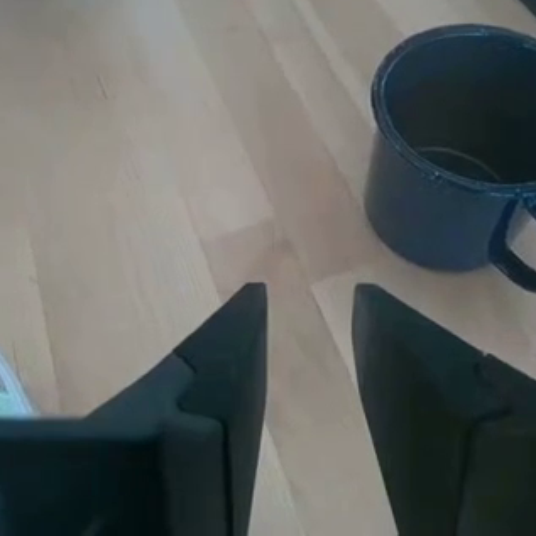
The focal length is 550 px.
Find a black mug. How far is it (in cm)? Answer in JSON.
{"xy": [486, 147], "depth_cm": 31.6}
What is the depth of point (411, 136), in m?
0.317
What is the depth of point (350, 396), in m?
0.272
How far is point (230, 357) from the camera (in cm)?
7.4
